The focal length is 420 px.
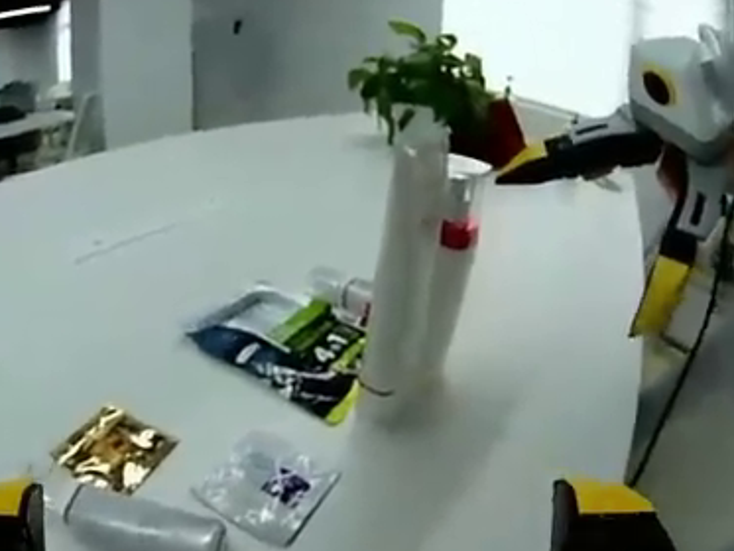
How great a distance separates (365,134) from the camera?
4.038ft

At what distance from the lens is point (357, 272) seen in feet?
1.493

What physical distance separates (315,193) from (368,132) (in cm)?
67.1

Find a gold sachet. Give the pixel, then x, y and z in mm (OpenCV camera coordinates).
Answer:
(117, 449), at (-154, 110, 211)

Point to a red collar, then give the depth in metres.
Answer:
(457, 235), 0.245 metres

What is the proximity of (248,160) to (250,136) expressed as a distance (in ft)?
0.906

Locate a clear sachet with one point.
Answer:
(274,483)

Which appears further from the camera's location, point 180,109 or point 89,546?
point 180,109

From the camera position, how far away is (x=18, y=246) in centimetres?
42.0

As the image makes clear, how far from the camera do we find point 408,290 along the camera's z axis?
218 millimetres

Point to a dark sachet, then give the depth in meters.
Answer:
(274, 355), 0.314 meters

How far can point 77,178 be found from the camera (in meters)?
0.695

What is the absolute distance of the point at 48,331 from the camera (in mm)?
294

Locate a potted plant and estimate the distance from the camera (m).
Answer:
(422,81), 0.920 m

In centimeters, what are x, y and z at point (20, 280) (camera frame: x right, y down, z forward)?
(-38.9, 0.0, 35.4)

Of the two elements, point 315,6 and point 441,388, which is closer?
point 441,388

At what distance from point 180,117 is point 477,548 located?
3139 millimetres

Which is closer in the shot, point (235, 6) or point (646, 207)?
point (646, 207)

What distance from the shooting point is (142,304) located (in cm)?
35.3

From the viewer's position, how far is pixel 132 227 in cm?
49.9

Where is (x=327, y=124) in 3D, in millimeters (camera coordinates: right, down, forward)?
(-121, -510, 1346)

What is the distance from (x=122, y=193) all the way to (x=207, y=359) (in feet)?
1.544

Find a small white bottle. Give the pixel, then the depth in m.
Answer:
(343, 292), 0.372 m
